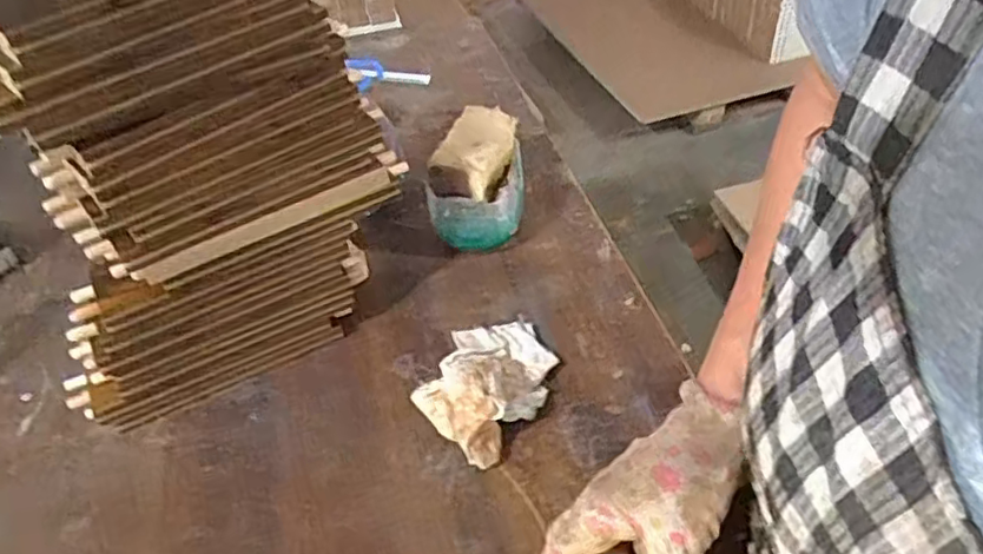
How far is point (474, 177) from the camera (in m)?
0.61
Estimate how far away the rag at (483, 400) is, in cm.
52.2
